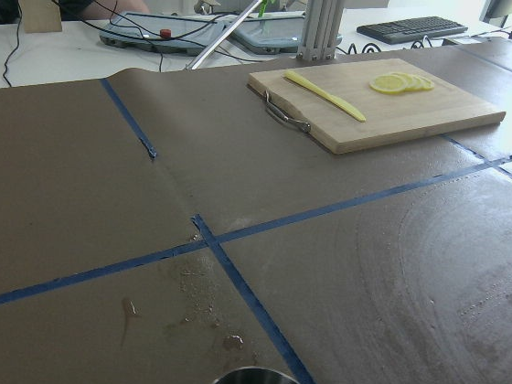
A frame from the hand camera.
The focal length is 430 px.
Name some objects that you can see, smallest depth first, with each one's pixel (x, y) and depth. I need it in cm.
wooden cutting board: [447, 108], 63.6 cm
yellow knife: [291, 75], 66.5 cm
lemon slice: [391, 83], 67.3 cm
black keyboard: [407, 30], 137.0 cm

